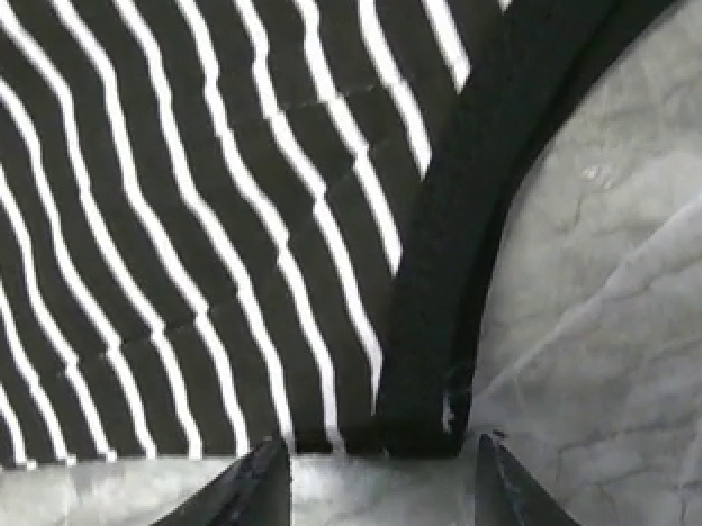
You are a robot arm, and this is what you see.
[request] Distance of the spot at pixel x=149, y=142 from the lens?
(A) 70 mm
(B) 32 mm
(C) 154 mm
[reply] (C)
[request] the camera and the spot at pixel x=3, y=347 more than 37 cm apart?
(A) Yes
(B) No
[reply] (B)
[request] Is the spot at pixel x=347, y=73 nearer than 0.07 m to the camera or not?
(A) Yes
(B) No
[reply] (B)
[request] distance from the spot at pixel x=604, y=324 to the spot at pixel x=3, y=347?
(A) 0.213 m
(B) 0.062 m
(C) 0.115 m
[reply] (C)
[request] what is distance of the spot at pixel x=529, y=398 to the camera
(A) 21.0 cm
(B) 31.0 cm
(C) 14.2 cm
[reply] (C)
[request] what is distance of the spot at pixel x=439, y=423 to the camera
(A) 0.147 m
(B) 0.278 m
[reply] (A)
